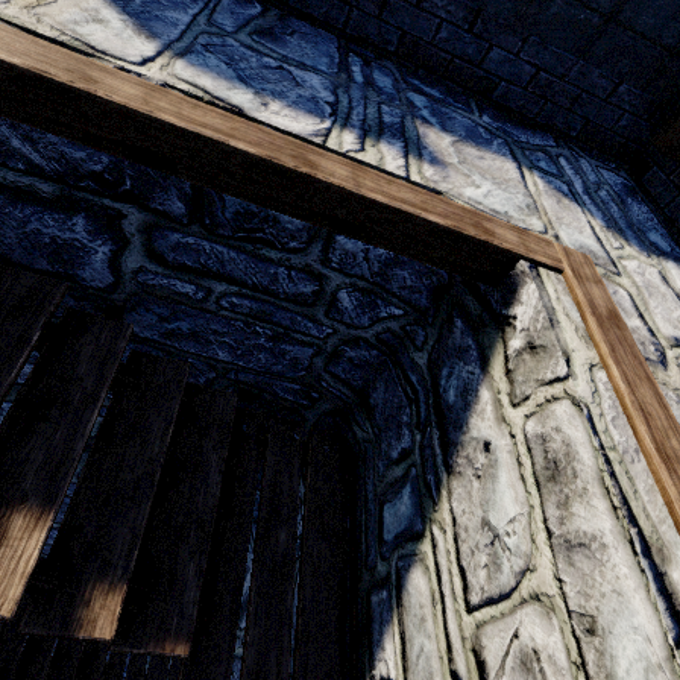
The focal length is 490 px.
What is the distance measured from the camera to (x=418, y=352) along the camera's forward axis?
277cm

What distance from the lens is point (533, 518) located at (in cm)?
174

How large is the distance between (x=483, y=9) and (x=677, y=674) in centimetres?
332

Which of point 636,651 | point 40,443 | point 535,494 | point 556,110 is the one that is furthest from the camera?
point 556,110

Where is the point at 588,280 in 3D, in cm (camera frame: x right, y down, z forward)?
(111, -28, 220)

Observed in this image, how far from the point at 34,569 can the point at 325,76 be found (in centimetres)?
262

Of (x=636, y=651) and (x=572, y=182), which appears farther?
(x=572, y=182)

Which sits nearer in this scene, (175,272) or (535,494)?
(535,494)

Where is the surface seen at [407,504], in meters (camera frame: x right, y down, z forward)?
(0.35, 0.85, 2.57)

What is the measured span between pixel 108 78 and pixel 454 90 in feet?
7.96

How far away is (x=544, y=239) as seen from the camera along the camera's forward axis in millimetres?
2285

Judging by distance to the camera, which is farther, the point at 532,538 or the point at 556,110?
the point at 556,110

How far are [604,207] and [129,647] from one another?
343cm

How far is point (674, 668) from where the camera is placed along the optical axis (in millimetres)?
1213

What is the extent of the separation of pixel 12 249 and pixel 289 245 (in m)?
1.49

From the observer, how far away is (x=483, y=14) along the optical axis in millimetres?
2947

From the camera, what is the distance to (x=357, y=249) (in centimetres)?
252

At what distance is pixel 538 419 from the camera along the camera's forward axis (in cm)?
184

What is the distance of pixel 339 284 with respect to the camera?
8.89ft

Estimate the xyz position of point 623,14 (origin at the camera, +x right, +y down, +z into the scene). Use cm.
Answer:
(175, -202, 294)

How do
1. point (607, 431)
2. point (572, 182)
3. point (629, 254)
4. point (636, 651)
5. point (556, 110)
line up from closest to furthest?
point (636, 651)
point (607, 431)
point (629, 254)
point (572, 182)
point (556, 110)

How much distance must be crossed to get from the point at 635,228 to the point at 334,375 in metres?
2.09

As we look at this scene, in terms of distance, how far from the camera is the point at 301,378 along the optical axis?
11.1ft
